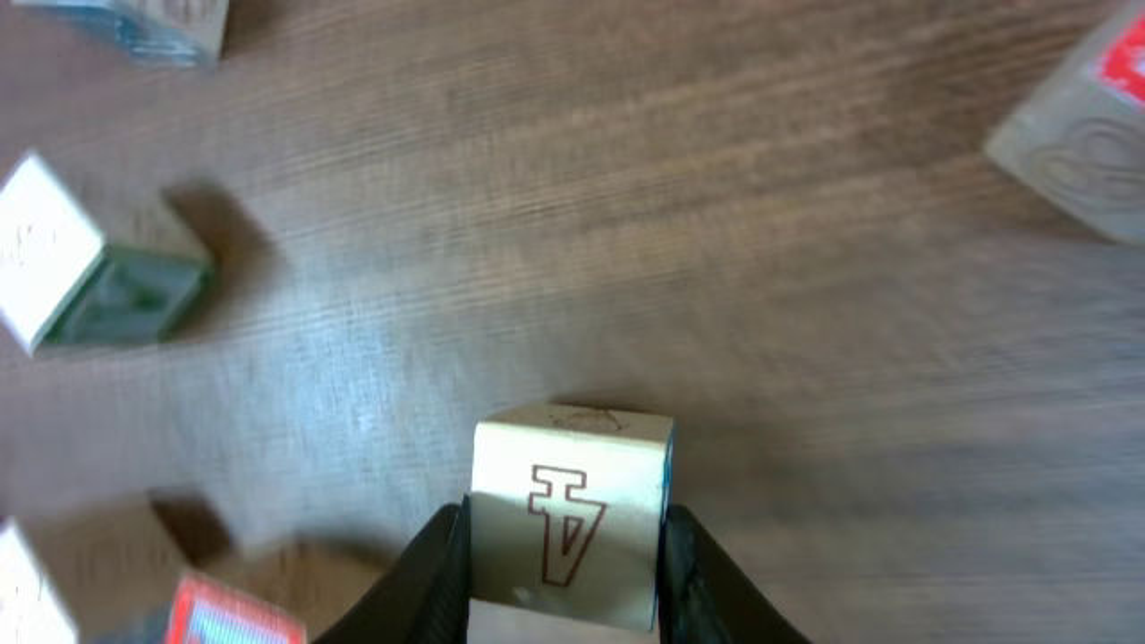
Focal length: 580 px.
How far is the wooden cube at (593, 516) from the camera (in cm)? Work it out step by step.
Real span ≈ 3.0 cm
Opposite edges: (472, 503), (661, 524)
Span in the image = √((661 - 472)² + (524 - 503)²) = 190 px
Distance = focal length × real span / span in the image = 580 × 3.0 / 190 = 9.2 cm
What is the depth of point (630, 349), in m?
0.12
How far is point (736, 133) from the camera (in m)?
0.12
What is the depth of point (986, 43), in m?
0.11
